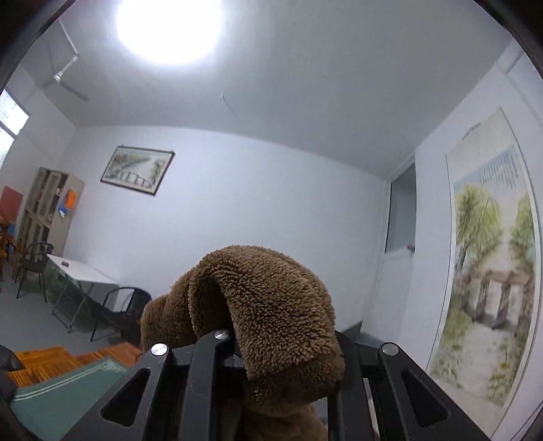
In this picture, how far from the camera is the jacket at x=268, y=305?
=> 7.4 centimeters
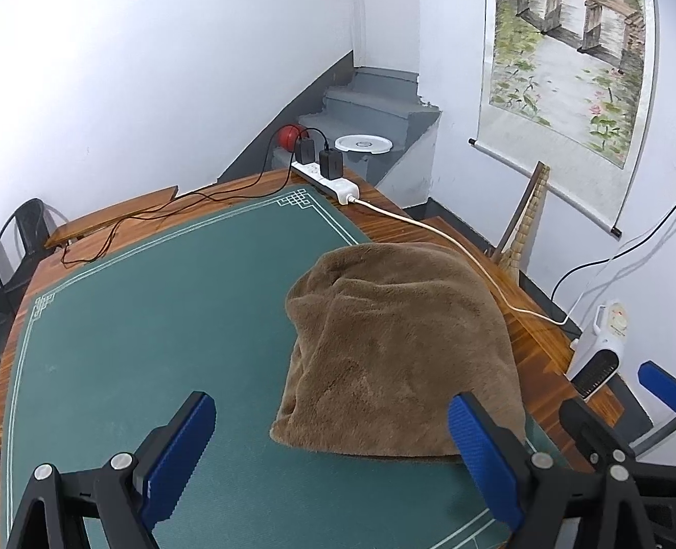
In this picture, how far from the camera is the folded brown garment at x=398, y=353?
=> 28.4 centimeters
